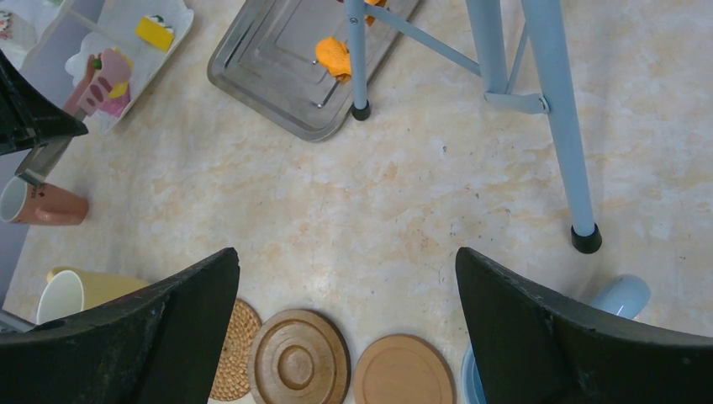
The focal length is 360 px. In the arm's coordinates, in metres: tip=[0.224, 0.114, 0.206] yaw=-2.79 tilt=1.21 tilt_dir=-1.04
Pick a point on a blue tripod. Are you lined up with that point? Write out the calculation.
Blue tripod: at (553, 103)
Spot straight below the gripper: (446, 288)
Gap right in the picture: about 0.089 m
Gap up in the picture: about 0.075 m
Picture right, in the arm's axes = (cos(yaw), sin(yaw)) = (cos(-2.79), sin(-2.79)) = (-0.939, -0.344)
Picture up, in the arm's axes = (-sin(yaw), cos(yaw)) = (0.344, -0.939)
Move = gap right * picture right + gap up * picture up = 0.089 * (-0.939, -0.344) + 0.075 * (0.344, -0.939) = (-0.058, -0.101) m
Goal = tip + move = (0.224, 0.114) + (-0.058, -0.101) = (0.166, 0.013) m
Distance to move = sqrt((-0.058)^2 + (-0.101)^2) = 0.116 m
Lined up (within 0.02 m)? 0.116 >= 0.02, so no
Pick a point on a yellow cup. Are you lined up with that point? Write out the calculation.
Yellow cup: at (77, 289)
Spot straight below the gripper: (446, 288)
Gap right in the picture: about -0.384 m
Gap up in the picture: about 0.004 m
Picture right, in the arm's axes = (cos(yaw), sin(yaw)) = (cos(-2.79), sin(-2.79)) = (-0.939, -0.344)
Picture up, in the arm's axes = (-sin(yaw), cos(yaw)) = (0.344, -0.939)
Move = gap right * picture right + gap up * picture up = -0.384 * (-0.939, -0.344) + 0.004 * (0.344, -0.939) = (0.362, 0.128) m
Goal = tip + move = (0.224, 0.114) + (0.362, 0.128) = (0.586, 0.242) m
Distance to move = sqrt(0.362^2 + 0.128^2) = 0.384 m
Lined up (within 0.02 m)? 0.384 >= 0.02, so no
